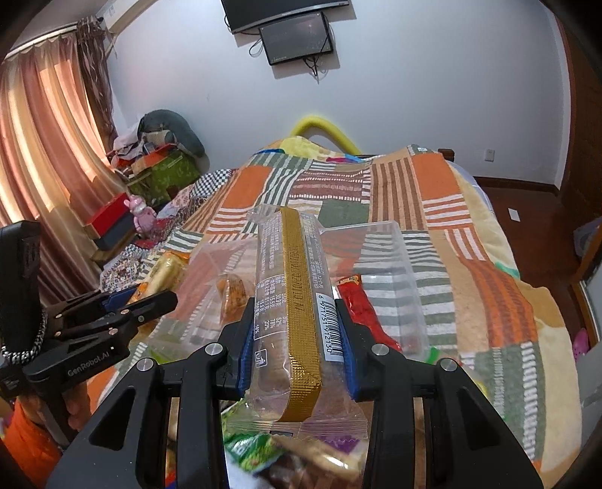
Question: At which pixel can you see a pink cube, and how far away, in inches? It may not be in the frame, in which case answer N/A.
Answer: N/A

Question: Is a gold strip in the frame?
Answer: yes

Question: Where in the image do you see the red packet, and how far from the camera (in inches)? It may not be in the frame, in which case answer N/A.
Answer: (361, 305), 8.4 inches

